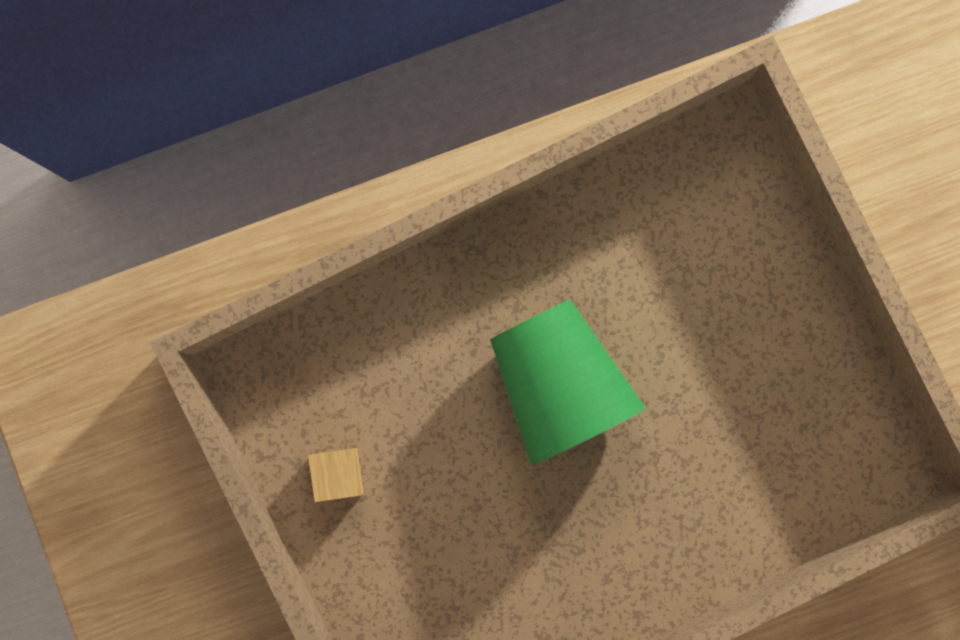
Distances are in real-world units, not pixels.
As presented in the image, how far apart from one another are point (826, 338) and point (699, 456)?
0.344ft

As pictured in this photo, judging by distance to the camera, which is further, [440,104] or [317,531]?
[440,104]

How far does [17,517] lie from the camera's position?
224.1 cm

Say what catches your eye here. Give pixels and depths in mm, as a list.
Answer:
- cup [561, 382]: 1370 mm

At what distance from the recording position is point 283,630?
143.7 centimetres

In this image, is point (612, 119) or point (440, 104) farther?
point (440, 104)

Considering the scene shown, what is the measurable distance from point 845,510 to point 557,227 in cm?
24.4

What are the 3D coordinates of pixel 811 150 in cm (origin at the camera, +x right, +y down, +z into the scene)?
(19.1, -9.8, 137.4)

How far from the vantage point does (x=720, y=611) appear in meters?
1.406

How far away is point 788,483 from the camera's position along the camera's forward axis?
4.719 feet

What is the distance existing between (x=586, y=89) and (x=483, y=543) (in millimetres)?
899

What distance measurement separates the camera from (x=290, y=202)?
2.252 m

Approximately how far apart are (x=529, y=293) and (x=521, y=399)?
8.6cm

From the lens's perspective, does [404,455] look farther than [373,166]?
No

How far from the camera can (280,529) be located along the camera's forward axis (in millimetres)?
1437

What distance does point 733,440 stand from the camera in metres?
1.439

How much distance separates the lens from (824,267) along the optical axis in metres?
1.443

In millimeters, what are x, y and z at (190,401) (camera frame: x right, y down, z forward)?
(-166, 47, 1367)
